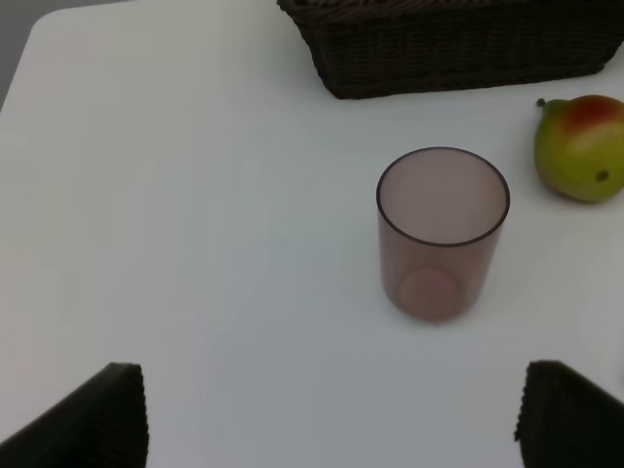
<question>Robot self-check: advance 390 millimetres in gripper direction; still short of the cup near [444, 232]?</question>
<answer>no</answer>
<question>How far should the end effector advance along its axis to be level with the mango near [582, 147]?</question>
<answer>24.5 centimetres</answer>
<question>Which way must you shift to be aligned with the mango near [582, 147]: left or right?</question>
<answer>right</answer>
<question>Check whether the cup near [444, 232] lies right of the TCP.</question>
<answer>yes</answer>
